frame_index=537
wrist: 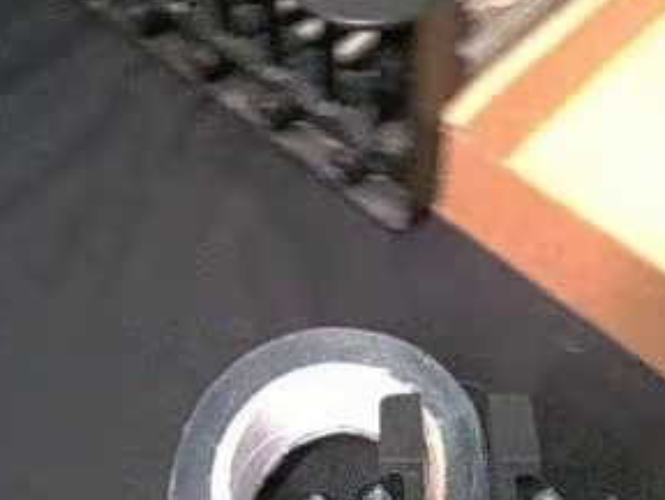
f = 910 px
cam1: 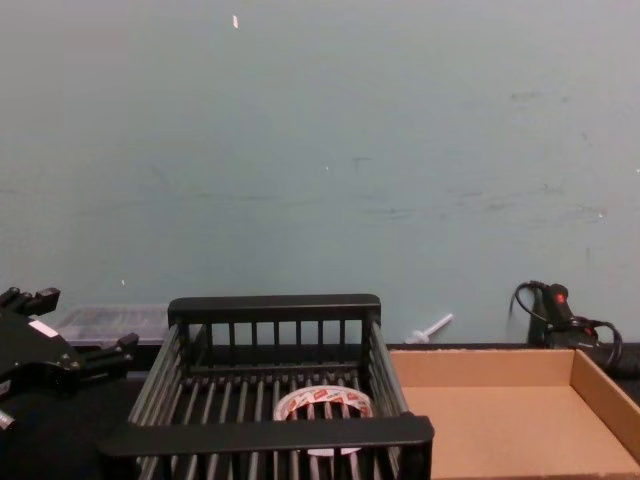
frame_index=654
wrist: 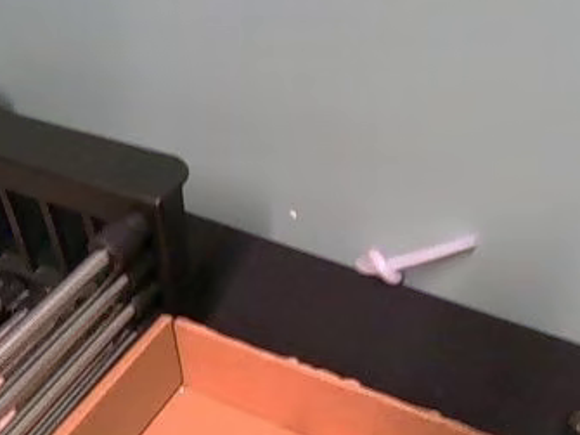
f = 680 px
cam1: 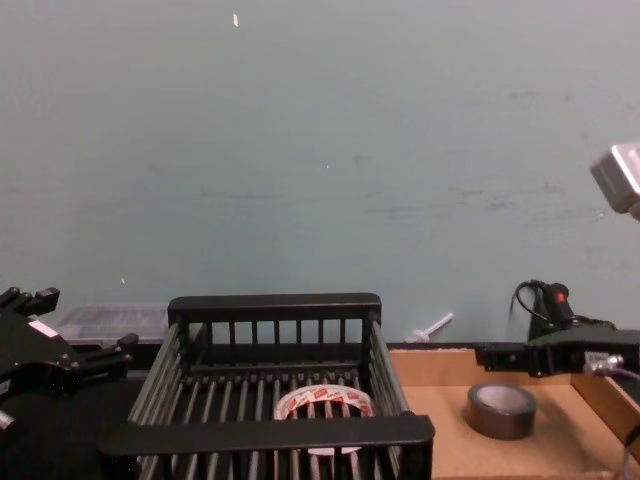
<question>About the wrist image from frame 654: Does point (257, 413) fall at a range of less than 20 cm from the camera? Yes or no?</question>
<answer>No</answer>
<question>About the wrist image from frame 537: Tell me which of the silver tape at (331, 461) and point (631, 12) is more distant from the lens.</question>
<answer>point (631, 12)</answer>
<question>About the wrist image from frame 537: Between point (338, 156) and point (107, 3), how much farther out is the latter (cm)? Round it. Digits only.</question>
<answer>6</answer>
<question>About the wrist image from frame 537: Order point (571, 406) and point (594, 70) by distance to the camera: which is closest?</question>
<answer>point (571, 406)</answer>
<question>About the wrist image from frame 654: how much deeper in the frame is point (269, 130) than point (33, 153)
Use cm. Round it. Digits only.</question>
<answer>6</answer>
